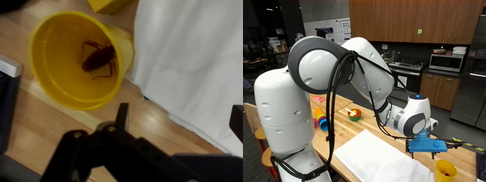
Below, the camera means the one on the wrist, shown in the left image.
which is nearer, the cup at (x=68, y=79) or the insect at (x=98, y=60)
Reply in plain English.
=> That's the cup.
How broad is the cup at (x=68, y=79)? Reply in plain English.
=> Around 9 centimetres, I'd say.
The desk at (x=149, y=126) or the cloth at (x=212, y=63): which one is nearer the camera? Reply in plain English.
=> Pretty sure it's the cloth.
